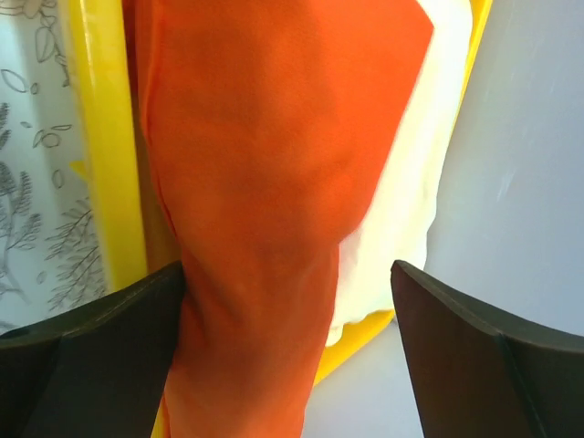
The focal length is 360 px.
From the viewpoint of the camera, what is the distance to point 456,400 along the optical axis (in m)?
0.089

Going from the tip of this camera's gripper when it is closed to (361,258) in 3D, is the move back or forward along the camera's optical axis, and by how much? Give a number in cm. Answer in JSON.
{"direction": "forward", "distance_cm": 10.0}

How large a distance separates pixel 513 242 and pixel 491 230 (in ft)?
0.057

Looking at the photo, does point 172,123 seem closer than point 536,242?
Yes

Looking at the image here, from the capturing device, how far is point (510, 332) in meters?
0.075

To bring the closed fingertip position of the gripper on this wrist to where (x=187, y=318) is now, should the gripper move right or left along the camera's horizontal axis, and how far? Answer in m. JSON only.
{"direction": "left", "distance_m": 0.038}

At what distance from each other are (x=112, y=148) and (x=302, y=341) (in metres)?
0.096

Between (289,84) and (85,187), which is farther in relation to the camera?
(85,187)

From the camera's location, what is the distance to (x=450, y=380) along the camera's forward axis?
0.093 meters

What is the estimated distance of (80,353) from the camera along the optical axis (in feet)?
0.242

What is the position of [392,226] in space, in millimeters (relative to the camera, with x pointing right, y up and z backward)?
(67, -2, -237)

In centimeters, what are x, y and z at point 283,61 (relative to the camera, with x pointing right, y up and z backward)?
(-0.3, 4.6, -10.3)

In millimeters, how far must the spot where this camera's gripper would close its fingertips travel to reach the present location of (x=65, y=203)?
103

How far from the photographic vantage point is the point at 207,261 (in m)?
0.119

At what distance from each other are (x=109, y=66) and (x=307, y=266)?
8.5 centimetres

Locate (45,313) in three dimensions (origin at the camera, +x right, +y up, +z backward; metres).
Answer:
(-0.119, -0.044, -0.171)

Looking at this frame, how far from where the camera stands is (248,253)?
119mm

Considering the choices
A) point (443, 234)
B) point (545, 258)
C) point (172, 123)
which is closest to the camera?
point (172, 123)

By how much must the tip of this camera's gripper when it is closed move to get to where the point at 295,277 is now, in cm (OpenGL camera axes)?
(0.2, 0.0, 2.5)

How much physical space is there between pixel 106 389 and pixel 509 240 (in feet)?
0.925

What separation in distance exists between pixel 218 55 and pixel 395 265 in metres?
0.100

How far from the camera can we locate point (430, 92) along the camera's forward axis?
19.5 cm

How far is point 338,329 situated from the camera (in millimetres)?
301

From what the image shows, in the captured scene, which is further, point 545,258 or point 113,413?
point 545,258

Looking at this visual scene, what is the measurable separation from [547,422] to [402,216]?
0.597 feet

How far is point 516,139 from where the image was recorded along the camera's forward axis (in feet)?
0.818

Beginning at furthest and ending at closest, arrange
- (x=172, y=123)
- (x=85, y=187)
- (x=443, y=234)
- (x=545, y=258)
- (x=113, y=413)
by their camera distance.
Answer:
1. (x=443, y=234)
2. (x=545, y=258)
3. (x=85, y=187)
4. (x=172, y=123)
5. (x=113, y=413)
